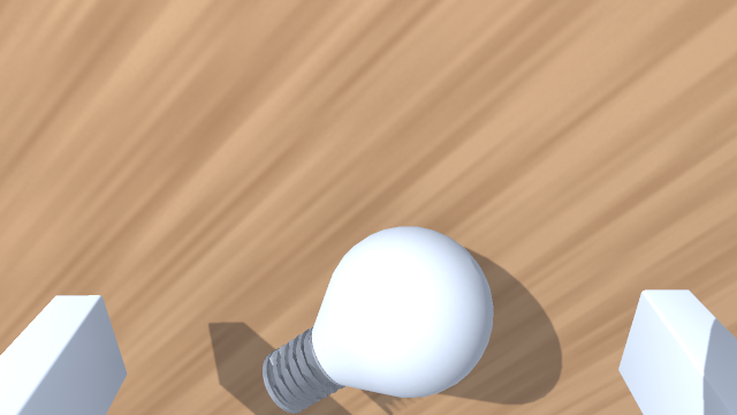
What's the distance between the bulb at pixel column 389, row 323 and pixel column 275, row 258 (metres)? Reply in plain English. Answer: The distance separating the bulb at pixel column 389, row 323 and pixel column 275, row 258 is roughly 0.039 m.
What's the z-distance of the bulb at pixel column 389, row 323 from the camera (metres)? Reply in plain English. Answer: Looking through the camera, the bulb at pixel column 389, row 323 is about 0.087 m away.
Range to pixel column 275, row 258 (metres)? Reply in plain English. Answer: Along the camera's viewing axis, pixel column 275, row 258 is 0.116 m out.
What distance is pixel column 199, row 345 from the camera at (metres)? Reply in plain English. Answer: The z-distance from the camera to pixel column 199, row 345 is 0.129 m.
